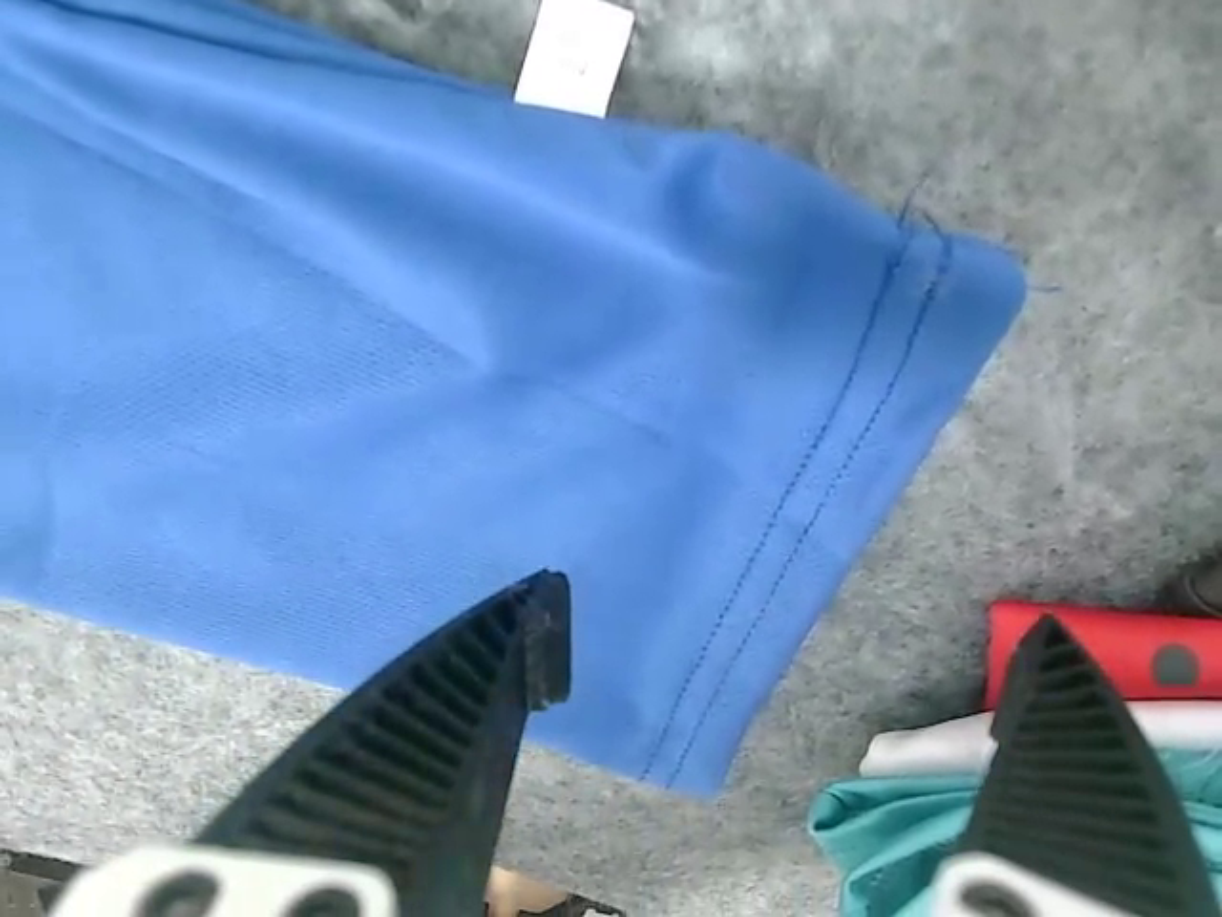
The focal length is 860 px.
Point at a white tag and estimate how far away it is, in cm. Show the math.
Pixel: (571, 54)
Endpoints: (529, 42), (619, 68)
Size in the image = √((619 - 529)² + (68 - 42)²) = 94 px
Physical size ≈ 1.5 cm
Depth = focal length · physical size / size in the image = 860 · 1.5 / 94 = 13.7 cm
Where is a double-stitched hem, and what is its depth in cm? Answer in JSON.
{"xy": [820, 478], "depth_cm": 17.9}
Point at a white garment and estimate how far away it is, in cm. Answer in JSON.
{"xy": [934, 747], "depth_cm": 19.6}
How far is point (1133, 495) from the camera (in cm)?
17.8
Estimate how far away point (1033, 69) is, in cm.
13.9
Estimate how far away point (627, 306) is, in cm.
15.8
